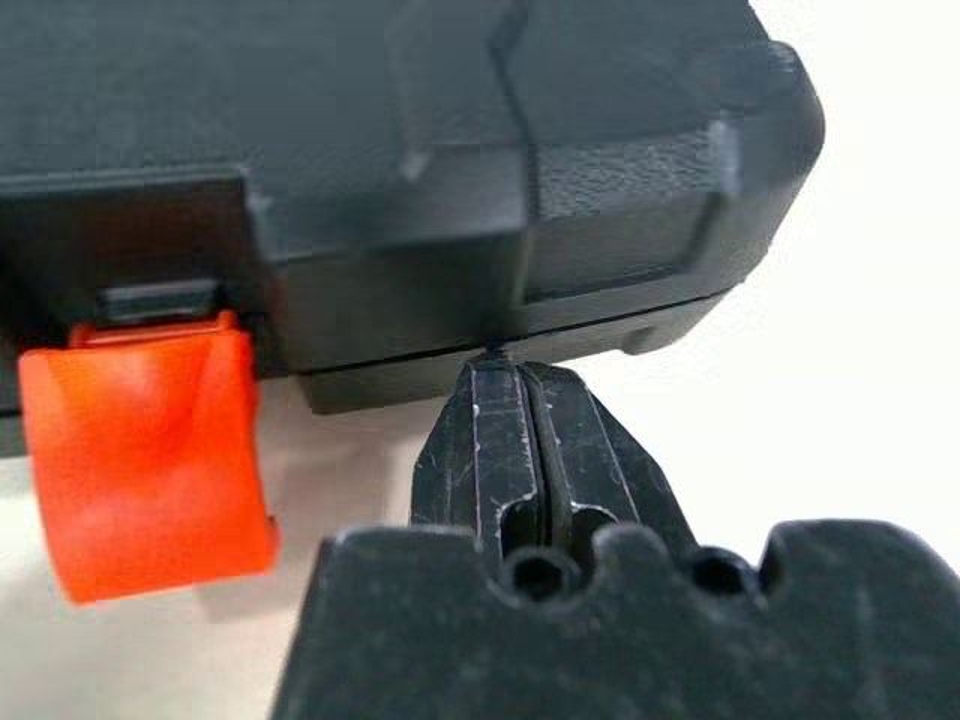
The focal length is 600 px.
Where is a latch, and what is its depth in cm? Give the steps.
Position in the image: (144, 452)
Opposite edges: (128, 331), (167, 590)
Apparent span = sqrt((167 - 128)^2 + (590 - 331)^2) = 262 px
Actual span ≈ 3.6 cm
Distance from the camera = focal length * actual span / apparent span = 600 * 3.6 / 262 = 8.2 cm
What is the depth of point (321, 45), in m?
0.080
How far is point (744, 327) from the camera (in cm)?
13.4
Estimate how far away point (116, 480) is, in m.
0.076
